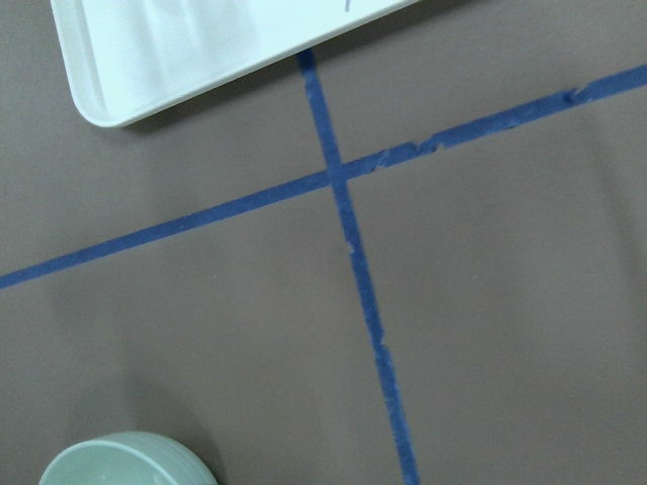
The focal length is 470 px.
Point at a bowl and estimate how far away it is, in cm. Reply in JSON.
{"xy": [77, 465], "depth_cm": 30.5}
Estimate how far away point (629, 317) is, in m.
0.237
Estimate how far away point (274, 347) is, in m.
0.301
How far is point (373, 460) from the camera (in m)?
0.284
